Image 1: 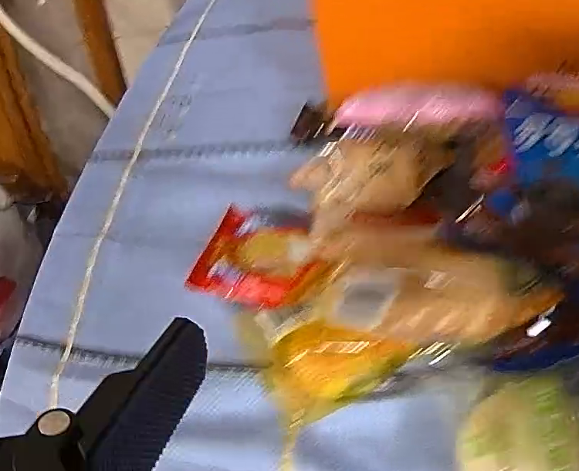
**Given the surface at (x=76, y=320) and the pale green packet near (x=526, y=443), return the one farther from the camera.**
The surface at (x=76, y=320).

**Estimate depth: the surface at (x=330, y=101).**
0.329 m.

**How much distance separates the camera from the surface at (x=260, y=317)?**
0.258 m.

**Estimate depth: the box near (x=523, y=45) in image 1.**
0.266 m.

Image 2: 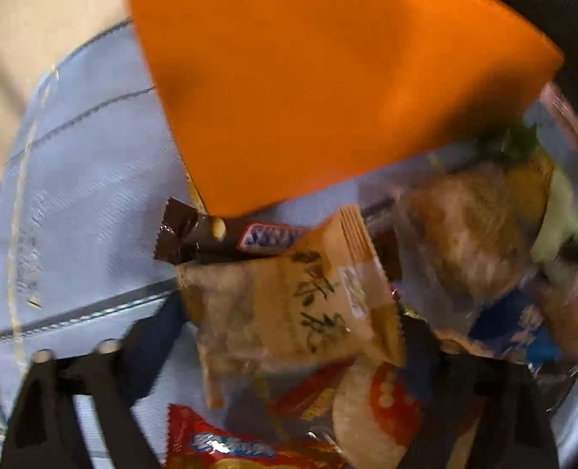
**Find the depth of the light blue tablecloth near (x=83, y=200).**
0.131 m.

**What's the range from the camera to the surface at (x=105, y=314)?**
0.108 m.

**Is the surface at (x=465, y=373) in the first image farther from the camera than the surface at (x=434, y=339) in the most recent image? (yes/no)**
Yes.

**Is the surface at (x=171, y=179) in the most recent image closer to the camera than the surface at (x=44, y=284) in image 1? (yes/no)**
Yes.

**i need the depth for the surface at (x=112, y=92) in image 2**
0.169 m.

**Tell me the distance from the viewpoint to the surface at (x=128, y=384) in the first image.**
0.083 m.

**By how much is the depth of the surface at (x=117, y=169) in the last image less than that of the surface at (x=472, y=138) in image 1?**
0.085 m.

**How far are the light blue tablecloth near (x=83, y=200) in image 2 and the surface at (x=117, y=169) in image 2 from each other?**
0.031 m.

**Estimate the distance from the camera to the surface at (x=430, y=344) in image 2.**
0.072 m.

